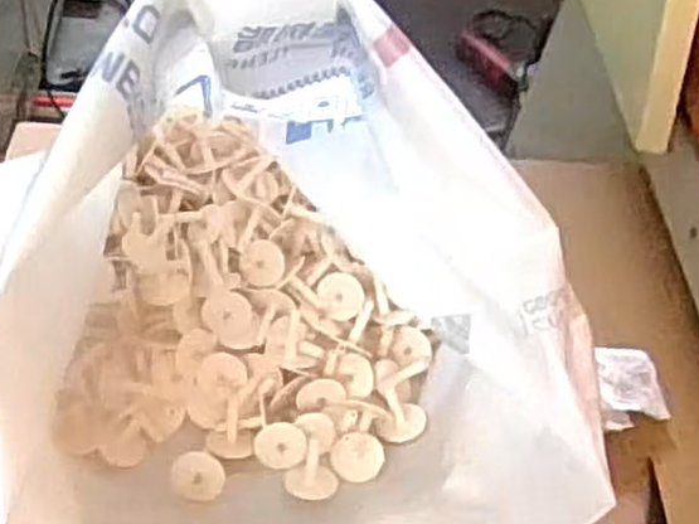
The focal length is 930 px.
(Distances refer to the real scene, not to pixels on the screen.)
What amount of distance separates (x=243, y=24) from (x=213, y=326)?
0.766 ft

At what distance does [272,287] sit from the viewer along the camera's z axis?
2.179 feet

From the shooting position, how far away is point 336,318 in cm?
67.3

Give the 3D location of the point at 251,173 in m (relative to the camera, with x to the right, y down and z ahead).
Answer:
(-0.073, -0.064, 0.673)

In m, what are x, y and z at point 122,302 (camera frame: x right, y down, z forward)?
(-0.156, 0.028, 0.622)

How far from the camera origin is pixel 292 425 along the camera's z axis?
0.625 meters

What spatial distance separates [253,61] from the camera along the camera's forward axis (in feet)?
1.692

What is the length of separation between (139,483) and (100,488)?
27 millimetres

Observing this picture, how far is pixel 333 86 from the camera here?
58.7 centimetres

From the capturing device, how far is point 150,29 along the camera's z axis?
1.451 feet

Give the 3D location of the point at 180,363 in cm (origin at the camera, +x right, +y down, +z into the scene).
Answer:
(-11.7, 7.0, 62.9)

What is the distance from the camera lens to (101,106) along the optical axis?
0.432 meters

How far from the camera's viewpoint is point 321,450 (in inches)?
24.58

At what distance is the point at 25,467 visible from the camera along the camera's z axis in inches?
17.11

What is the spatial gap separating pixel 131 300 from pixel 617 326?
437 millimetres

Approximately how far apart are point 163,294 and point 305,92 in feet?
0.547
